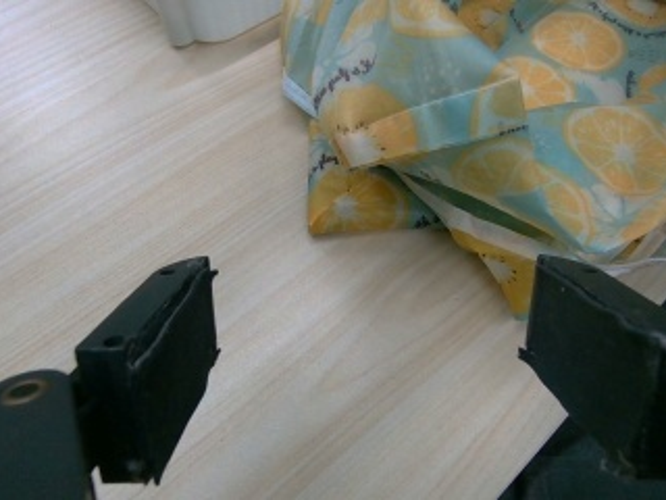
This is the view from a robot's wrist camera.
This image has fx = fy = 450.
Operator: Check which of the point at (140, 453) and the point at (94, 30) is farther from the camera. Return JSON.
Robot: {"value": "point at (94, 30)"}
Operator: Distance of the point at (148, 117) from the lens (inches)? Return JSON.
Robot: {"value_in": 9.1}
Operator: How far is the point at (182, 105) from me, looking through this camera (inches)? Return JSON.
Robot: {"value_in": 9.2}
